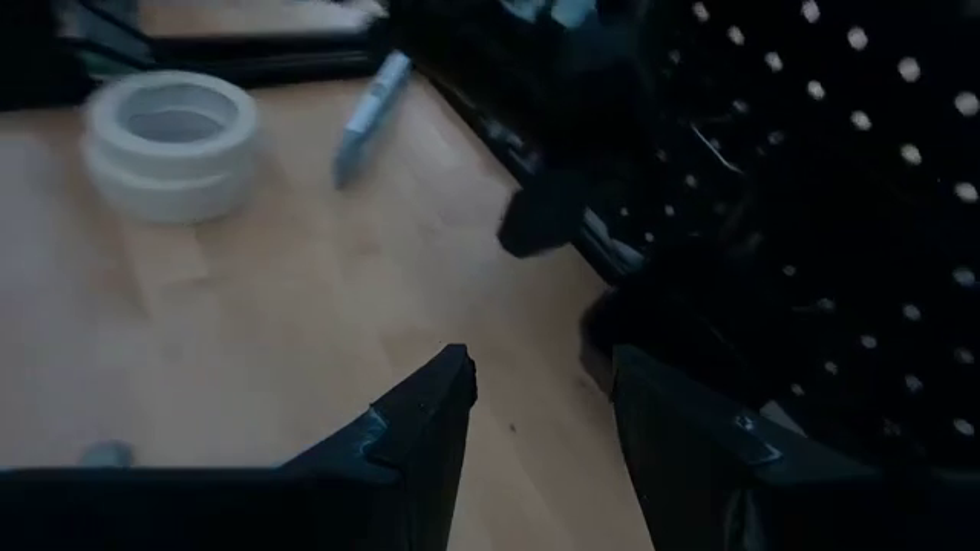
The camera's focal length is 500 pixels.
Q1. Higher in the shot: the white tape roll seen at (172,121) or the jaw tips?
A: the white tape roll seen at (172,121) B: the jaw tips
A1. A

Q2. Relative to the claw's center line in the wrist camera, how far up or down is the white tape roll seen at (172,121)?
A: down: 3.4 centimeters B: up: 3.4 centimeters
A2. B

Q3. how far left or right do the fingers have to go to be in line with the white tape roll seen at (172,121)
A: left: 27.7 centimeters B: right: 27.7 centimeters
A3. A

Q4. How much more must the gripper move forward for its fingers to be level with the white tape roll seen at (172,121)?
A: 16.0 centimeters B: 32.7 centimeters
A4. B

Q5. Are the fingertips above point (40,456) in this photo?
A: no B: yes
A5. B

